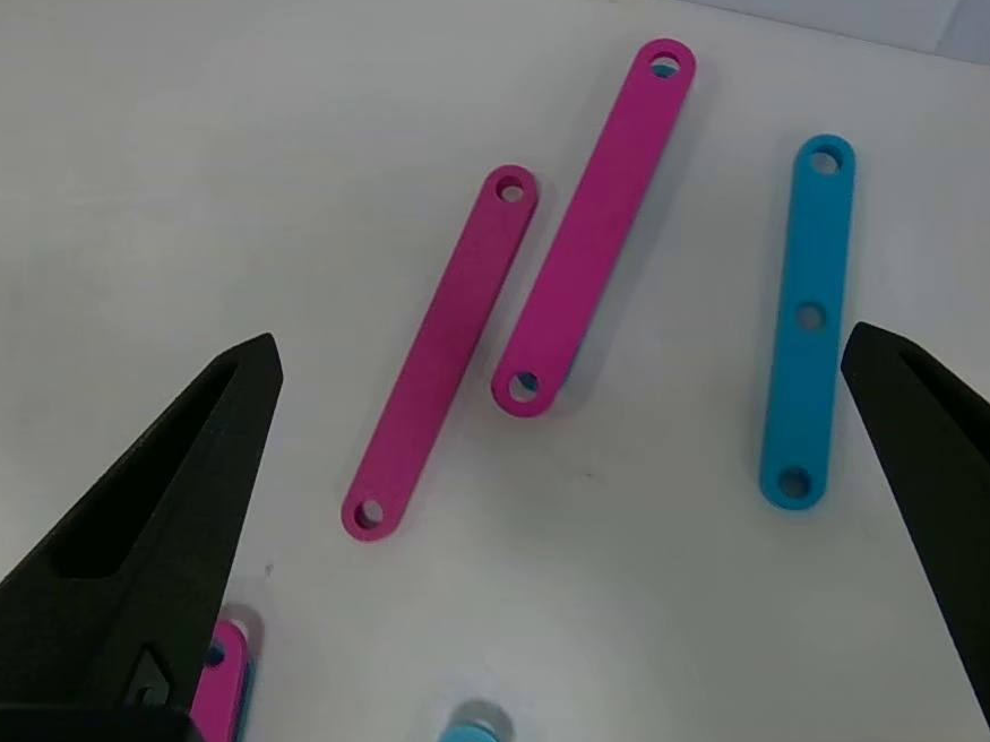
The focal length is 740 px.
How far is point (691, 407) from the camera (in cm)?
22.9
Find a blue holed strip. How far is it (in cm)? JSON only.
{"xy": [824, 166], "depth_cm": 23.6}
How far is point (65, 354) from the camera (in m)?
0.254
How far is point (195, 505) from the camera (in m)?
0.093
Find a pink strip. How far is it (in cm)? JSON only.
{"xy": [608, 197], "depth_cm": 23.0}
